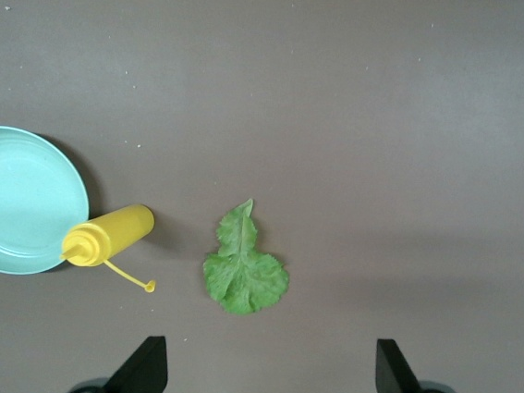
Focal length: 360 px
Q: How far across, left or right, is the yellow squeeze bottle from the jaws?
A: That's 19.6 centimeters to the left.
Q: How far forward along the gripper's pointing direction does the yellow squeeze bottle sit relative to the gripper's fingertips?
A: About 19.9 centimeters.
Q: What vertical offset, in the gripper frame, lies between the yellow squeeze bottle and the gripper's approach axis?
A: You need 1.1 centimeters up.
